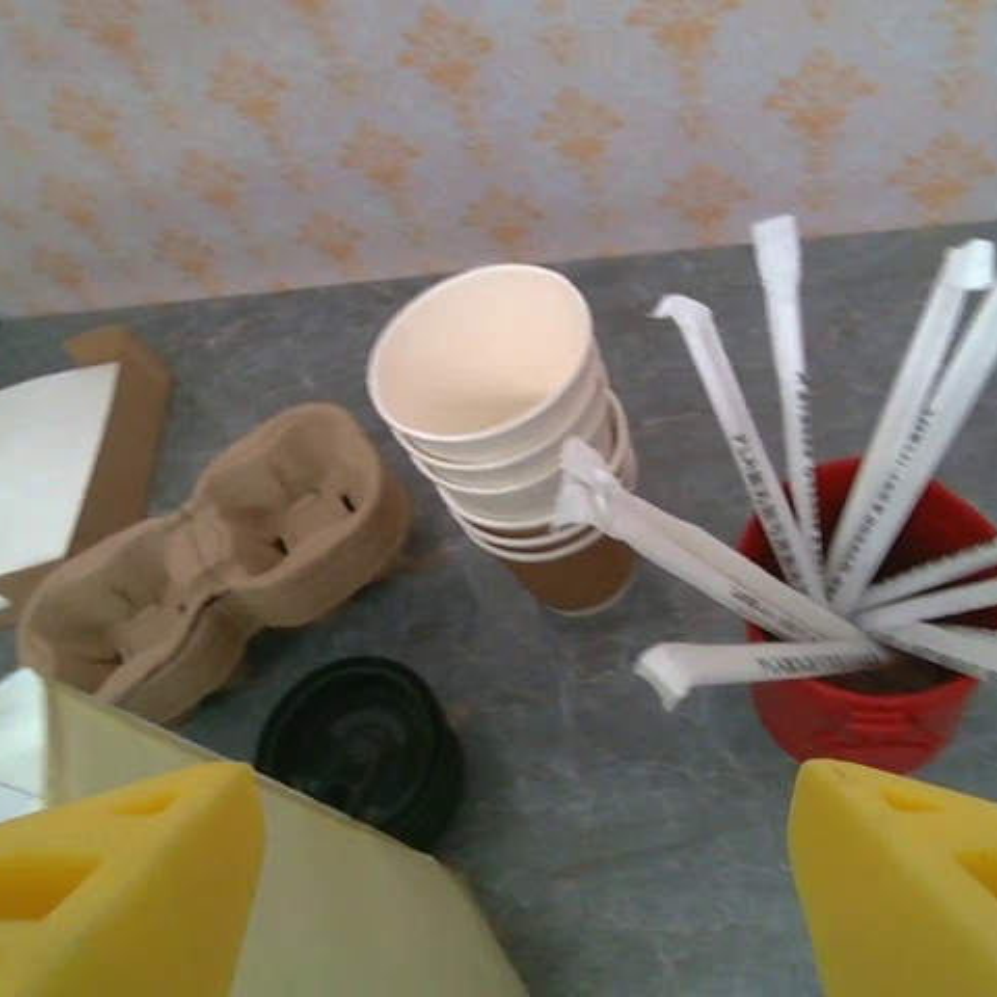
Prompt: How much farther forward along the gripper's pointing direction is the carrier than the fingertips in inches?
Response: 11.6 inches

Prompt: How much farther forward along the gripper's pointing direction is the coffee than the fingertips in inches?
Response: 8.8 inches

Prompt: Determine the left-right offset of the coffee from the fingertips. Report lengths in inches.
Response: 3.0 inches left

